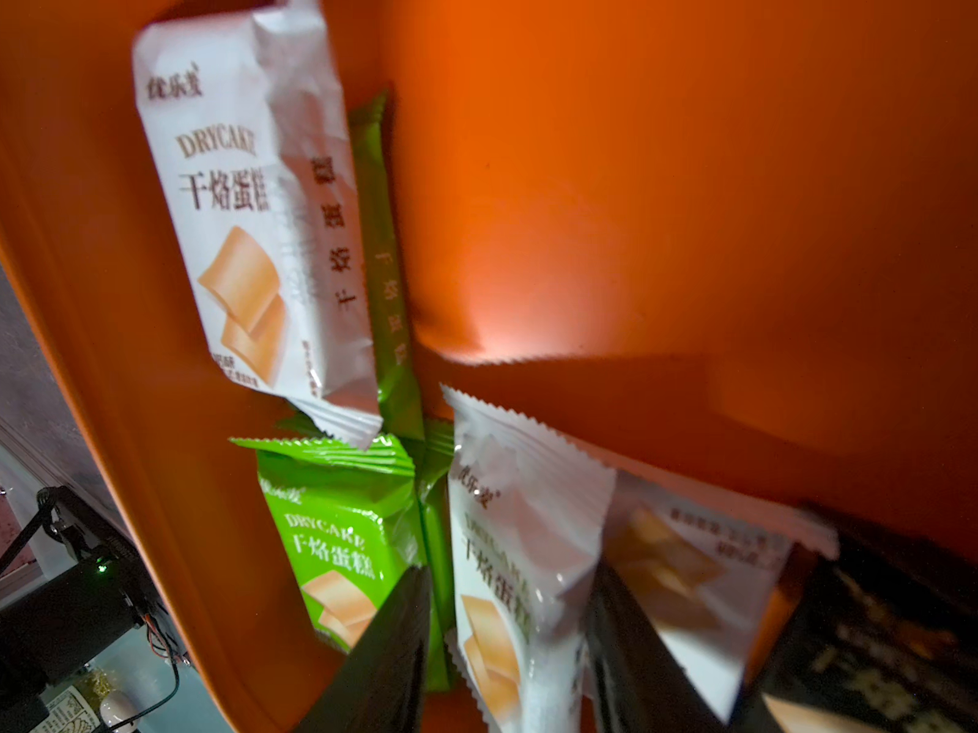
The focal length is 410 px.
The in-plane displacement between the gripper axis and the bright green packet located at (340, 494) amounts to 42 millimetres to the left and 12 millimetres up.
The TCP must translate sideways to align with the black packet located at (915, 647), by 72 millimetres to the right.
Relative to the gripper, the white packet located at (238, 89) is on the left.
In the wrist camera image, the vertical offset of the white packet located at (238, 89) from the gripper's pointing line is 95 millimetres up.
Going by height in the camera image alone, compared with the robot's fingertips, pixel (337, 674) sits lower.
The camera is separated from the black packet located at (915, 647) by 72 millimetres.
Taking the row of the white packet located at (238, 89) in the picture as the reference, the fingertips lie below it.
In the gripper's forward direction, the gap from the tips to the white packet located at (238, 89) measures 23 millimetres.
